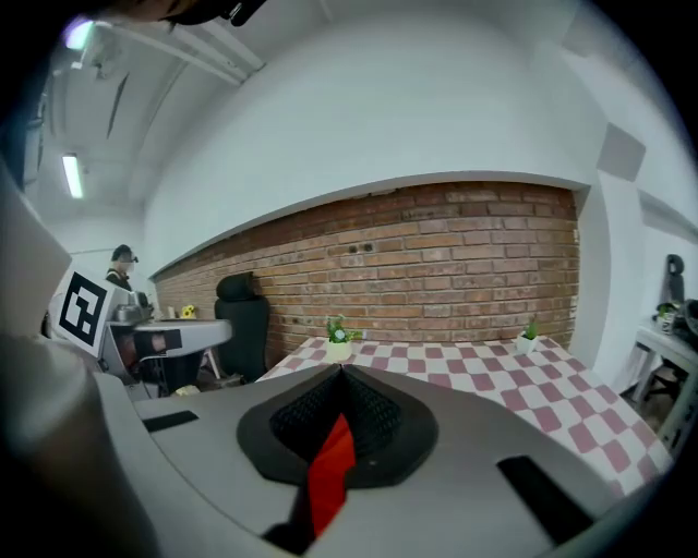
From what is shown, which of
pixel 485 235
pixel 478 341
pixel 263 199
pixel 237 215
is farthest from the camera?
pixel 237 215

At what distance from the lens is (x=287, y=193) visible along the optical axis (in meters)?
0.653

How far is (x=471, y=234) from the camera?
546 mm

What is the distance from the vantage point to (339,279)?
0.779m

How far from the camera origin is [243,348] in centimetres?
87.2

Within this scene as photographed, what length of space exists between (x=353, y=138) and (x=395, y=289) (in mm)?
643

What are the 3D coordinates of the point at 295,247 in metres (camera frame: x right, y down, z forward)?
(-0.259, -0.200, 0.844)

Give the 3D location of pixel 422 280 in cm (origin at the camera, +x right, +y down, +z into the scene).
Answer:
(32.9, -2.0, 64.6)

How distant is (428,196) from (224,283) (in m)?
1.224

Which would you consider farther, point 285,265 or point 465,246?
point 285,265

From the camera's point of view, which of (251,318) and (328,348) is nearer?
(328,348)

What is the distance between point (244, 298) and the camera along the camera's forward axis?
2.963 ft

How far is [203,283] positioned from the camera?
1.292m

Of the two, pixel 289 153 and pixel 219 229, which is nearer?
pixel 289 153

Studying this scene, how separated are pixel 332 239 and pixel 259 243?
501 millimetres

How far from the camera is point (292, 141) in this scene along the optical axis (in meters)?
0.605

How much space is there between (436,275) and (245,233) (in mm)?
1126

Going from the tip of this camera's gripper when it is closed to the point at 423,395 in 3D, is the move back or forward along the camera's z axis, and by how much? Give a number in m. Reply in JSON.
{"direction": "back", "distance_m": 0.039}

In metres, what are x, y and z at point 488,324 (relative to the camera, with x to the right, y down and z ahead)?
(0.617, 0.166, 0.559)

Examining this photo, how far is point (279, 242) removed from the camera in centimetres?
87.6

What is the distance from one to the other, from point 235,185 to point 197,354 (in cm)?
103.3

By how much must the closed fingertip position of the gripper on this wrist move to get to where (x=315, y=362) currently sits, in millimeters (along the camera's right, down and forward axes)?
(-107, 261, 523)

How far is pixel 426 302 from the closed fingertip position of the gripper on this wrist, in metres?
0.652

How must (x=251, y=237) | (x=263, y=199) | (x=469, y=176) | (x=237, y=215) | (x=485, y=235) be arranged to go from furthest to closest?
(x=251, y=237) > (x=237, y=215) > (x=263, y=199) > (x=485, y=235) > (x=469, y=176)

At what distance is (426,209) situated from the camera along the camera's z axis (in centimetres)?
59.5

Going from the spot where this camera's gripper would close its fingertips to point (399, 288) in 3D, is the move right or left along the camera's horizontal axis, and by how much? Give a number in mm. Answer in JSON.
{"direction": "right", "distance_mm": 248}

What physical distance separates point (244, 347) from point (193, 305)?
126.6cm
